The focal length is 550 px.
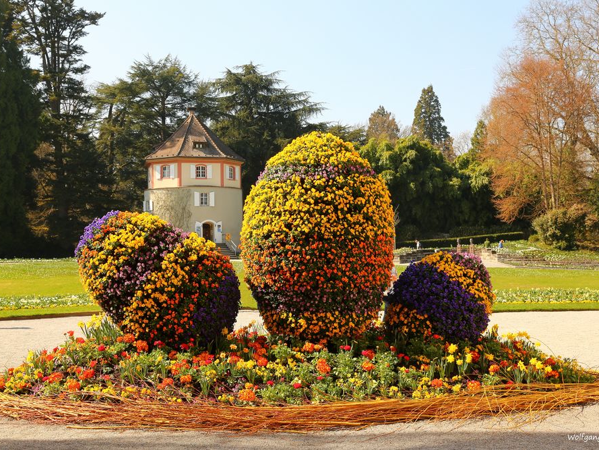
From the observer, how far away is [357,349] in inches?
245

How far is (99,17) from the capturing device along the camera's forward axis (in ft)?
146

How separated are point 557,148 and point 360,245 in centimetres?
3445

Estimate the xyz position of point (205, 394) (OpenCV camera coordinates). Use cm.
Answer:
(-89, 161, 519)

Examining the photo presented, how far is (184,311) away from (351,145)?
2.81 m

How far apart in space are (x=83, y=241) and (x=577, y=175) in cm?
3590

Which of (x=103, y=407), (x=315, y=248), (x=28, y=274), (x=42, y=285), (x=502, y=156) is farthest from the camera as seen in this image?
(x=502, y=156)

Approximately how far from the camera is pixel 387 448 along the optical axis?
411 cm

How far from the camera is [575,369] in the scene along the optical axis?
6.00 m

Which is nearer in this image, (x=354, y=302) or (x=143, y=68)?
(x=354, y=302)

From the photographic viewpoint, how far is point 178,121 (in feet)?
153

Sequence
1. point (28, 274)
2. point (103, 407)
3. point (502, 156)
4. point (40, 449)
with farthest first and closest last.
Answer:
point (502, 156) → point (28, 274) → point (103, 407) → point (40, 449)

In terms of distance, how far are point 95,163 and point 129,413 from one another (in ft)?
132

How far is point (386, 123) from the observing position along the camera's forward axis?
7362 centimetres

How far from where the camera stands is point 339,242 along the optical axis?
20.0 feet

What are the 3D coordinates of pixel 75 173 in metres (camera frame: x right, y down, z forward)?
(-16.92, -3.86, 41.36)

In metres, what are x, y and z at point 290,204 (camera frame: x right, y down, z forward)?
(-0.11, -0.23, 6.17)

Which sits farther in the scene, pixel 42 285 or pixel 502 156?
pixel 502 156

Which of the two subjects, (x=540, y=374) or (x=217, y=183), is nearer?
(x=540, y=374)

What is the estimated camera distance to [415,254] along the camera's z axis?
3361 cm

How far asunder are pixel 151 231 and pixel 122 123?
1641 inches

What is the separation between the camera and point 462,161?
4712 centimetres

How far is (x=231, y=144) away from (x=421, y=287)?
38.1 metres
